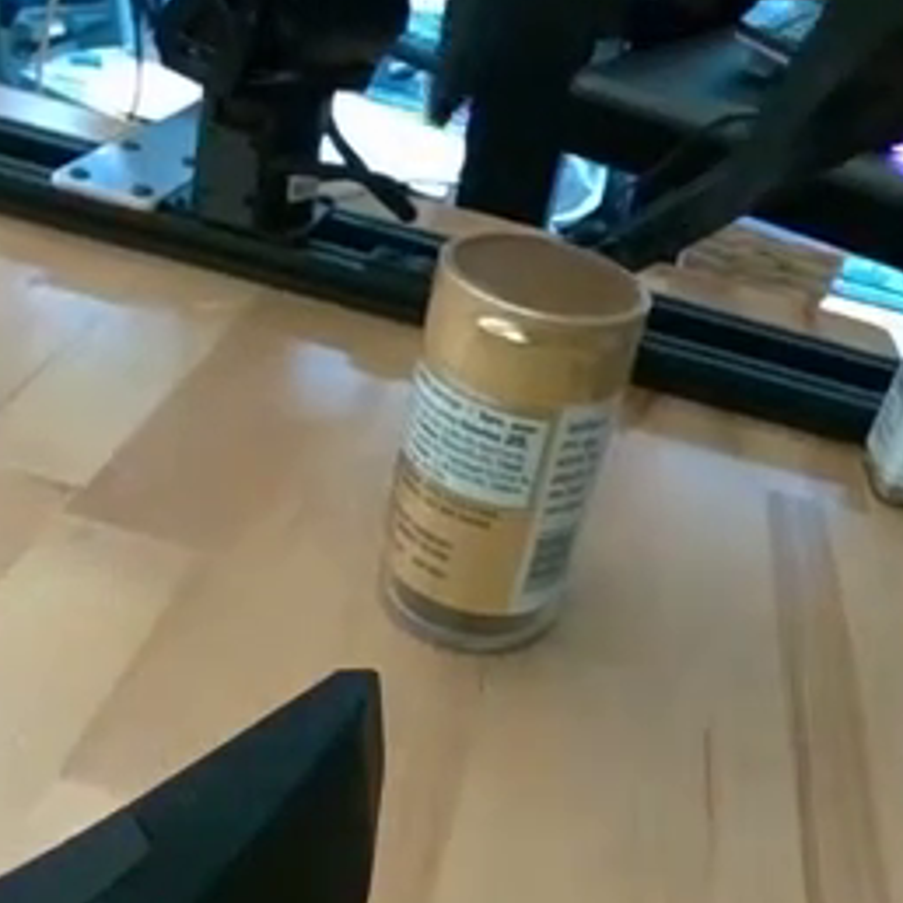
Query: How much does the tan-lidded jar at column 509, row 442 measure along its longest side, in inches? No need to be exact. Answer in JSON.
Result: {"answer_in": 5}
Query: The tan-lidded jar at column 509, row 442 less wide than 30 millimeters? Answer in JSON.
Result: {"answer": false}
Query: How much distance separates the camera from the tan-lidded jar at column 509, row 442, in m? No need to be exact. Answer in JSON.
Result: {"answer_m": 0.30}
